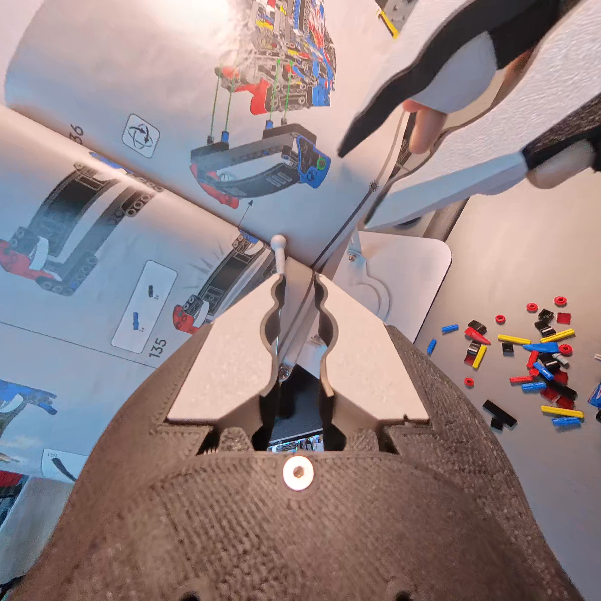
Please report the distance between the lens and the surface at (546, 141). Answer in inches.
I'd estimate 3 inches.
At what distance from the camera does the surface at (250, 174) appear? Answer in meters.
Somewhere near 0.16 meters.
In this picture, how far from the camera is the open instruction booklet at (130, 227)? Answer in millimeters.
I'd estimate 134 millimeters.
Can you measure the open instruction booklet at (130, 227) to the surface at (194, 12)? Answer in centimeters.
Somewhere around 13 centimeters.
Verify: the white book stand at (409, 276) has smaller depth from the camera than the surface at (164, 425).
no
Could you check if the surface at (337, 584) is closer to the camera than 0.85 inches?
no
